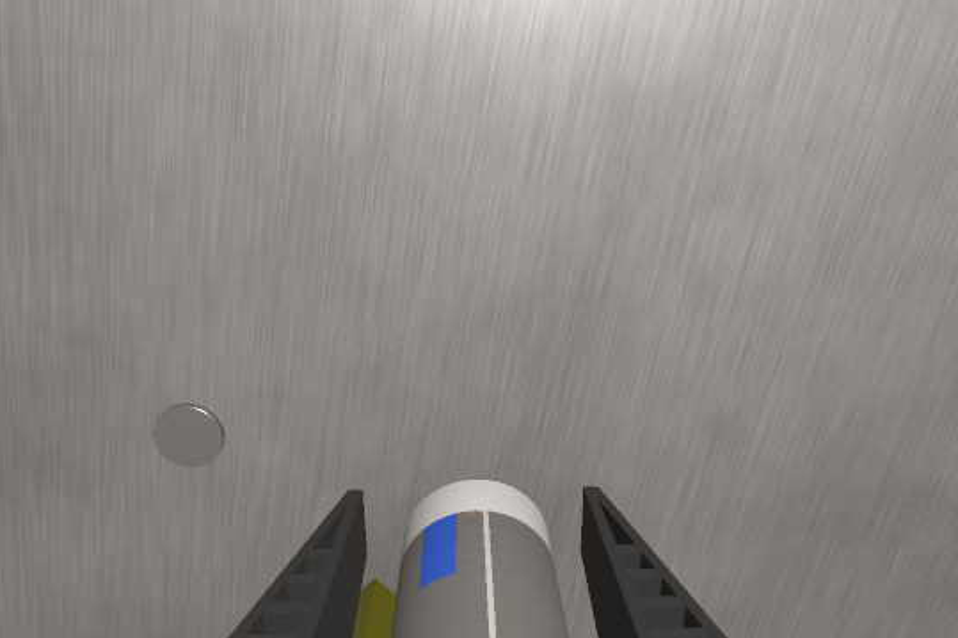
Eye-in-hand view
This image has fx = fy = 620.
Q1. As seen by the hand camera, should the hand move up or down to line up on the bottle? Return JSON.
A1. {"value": "down"}

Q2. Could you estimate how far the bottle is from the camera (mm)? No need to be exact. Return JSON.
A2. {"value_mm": 138}

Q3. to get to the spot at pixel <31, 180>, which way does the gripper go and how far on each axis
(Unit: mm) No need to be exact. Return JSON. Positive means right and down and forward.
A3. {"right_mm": -118, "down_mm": -48, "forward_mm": 76}

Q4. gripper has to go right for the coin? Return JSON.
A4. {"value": false}

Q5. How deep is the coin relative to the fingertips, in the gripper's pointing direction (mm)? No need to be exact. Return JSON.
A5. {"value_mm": 73}

